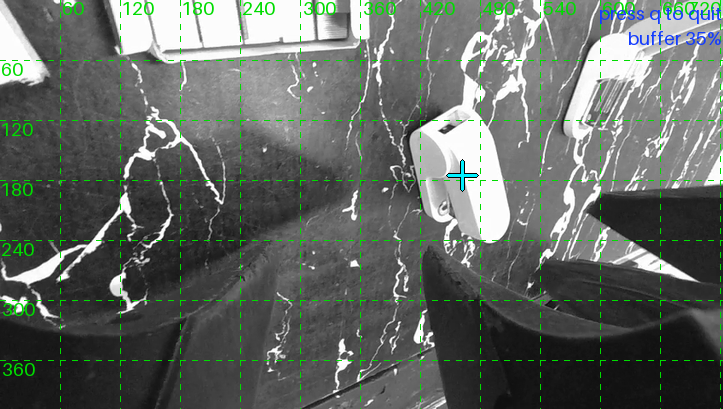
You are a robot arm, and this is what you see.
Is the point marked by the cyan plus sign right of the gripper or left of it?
right
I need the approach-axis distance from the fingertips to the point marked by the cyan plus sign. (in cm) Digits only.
3.4
